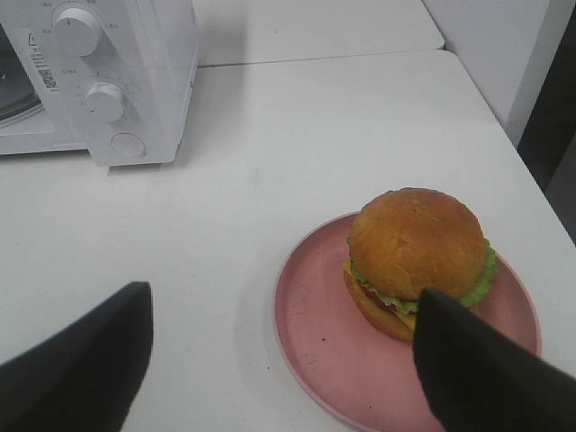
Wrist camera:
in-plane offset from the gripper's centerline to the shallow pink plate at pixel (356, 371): Right 0.06 m; down 0.18 m
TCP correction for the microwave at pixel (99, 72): Left 0.17 m; up 0.03 m
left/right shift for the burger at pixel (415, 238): Right 0.09 m
